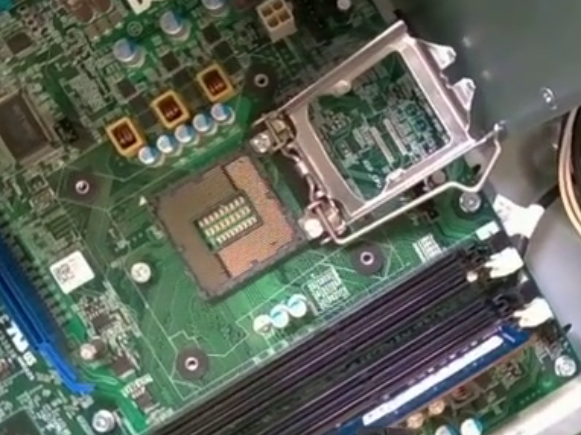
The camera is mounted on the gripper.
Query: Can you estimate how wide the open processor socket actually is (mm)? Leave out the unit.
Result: 39
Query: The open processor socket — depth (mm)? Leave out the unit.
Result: 216
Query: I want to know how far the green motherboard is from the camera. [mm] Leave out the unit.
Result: 217
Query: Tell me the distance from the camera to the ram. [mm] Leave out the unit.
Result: 195
